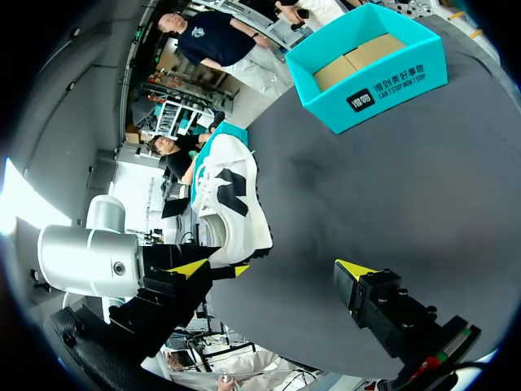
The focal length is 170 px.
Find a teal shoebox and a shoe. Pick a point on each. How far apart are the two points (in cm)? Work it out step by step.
Teal shoebox: at (359, 65), depth ~ 34.4 cm
Shoe: at (226, 204), depth ~ 29.4 cm
Offset across the image ~ 53.5 cm
Depth offset = 34.4 - 29.4 = 5.0 cm
Total distance = sqrt(offset across the image**2 + depth offset**2) = sqrt(53.5**2 + 5.0**2) = 53.7 cm
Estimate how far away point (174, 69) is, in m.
2.791
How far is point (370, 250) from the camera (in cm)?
30.5
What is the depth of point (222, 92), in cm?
312.5
